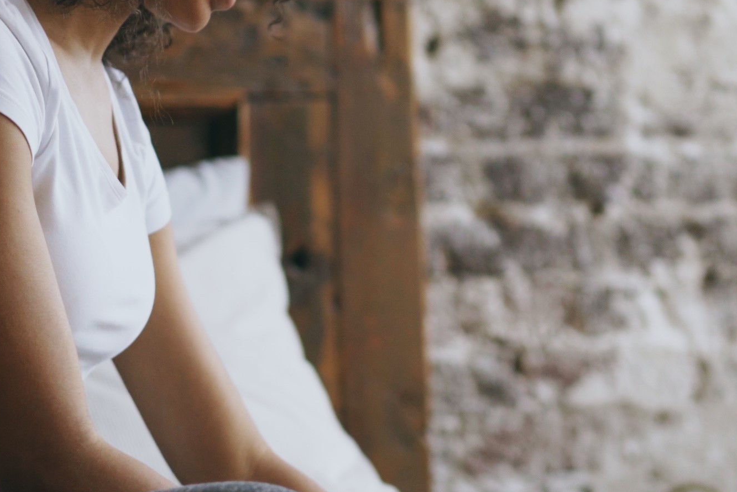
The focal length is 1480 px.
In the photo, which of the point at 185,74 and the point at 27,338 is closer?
the point at 27,338

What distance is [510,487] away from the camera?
98.8 inches

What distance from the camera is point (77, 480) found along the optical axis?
1.06 m

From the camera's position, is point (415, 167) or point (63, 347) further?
point (415, 167)

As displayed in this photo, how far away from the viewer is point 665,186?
8.47 feet

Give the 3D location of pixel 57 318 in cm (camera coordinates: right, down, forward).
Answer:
(-22, 5, 108)

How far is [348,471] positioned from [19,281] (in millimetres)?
1008

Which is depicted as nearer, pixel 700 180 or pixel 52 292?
pixel 52 292

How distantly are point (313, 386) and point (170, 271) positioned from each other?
0.63m

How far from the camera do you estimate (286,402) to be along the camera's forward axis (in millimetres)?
1994

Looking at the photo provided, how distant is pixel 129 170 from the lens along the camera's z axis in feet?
4.51

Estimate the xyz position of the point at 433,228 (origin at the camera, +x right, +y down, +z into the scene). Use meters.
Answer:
(0.11, -0.03, 2.49)

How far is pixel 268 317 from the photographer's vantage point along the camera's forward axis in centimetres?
209

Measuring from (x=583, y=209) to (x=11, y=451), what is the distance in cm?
163

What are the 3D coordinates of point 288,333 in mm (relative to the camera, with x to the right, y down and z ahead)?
(-113, 125, 2118)

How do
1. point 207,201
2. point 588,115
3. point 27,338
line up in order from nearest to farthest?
point 27,338, point 207,201, point 588,115

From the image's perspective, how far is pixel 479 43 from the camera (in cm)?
251

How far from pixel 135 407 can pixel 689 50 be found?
1332 mm

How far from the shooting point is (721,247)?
2.61 m

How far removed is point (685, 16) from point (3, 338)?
182 centimetres

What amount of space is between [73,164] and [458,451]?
1.40m

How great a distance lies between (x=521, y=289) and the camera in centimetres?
252

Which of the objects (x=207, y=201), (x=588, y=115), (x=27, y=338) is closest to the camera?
(x=27, y=338)
